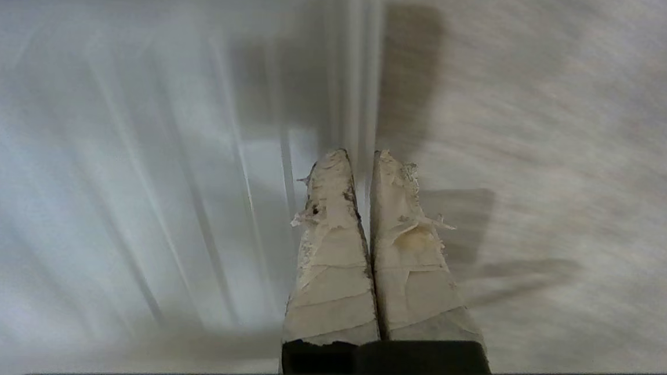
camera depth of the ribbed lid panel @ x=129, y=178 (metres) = 0.129
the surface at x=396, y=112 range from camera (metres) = 0.125
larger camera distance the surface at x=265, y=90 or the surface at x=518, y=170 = surface at x=518, y=170
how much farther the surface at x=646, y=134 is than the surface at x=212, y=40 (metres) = 0.038
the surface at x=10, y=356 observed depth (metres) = 0.183
